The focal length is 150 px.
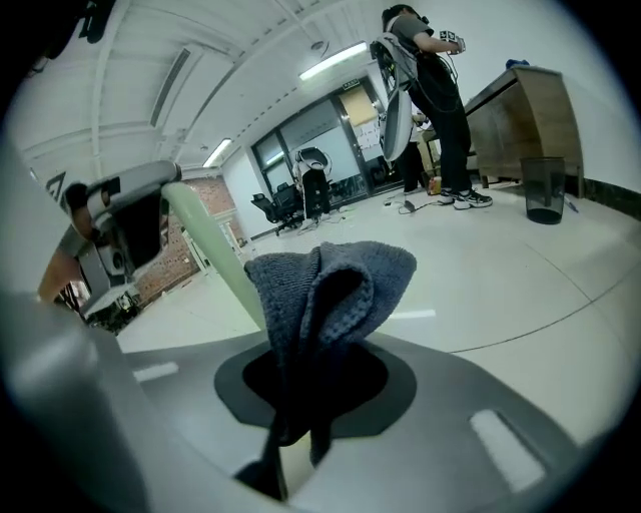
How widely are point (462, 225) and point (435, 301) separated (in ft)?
1.68

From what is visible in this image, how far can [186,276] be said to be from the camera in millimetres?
2835

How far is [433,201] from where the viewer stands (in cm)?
108.0

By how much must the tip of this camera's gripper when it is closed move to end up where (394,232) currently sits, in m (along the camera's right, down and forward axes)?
(0.418, -0.161, 0.699)

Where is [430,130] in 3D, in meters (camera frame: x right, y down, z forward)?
(1.515, -1.693, 1.498)

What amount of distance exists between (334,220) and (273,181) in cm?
287.9

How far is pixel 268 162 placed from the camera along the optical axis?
12.066ft

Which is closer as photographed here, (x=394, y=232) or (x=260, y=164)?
(x=394, y=232)

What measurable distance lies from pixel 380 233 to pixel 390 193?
208.7 centimetres

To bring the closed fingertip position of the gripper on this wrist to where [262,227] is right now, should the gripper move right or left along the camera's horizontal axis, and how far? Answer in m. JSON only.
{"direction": "left", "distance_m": 1.718}

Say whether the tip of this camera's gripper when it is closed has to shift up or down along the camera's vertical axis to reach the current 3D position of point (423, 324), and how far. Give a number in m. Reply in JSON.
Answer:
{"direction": "down", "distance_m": 0.103}

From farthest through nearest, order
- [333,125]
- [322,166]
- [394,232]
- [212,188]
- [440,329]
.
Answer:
1. [212,188]
2. [333,125]
3. [322,166]
4. [394,232]
5. [440,329]

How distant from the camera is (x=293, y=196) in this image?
3421 millimetres

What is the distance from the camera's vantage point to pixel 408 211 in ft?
3.51

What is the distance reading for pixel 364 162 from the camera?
2873mm

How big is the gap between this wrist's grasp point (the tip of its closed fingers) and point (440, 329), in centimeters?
30.2

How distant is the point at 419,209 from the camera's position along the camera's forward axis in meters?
1.02

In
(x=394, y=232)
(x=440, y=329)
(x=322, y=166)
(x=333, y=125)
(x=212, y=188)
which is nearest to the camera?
(x=440, y=329)

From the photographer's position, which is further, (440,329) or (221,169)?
(221,169)

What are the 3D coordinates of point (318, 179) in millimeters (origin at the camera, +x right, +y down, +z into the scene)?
(-35, -1055, 2089)

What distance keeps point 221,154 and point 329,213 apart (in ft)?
12.65

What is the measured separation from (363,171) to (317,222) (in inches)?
70.50

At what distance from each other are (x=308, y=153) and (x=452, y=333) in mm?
2262

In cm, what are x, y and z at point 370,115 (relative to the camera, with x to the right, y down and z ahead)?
(98.5, -276.5, 237.8)

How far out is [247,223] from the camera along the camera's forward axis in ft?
14.60

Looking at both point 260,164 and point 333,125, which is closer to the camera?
point 333,125

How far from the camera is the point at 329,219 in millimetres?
2148
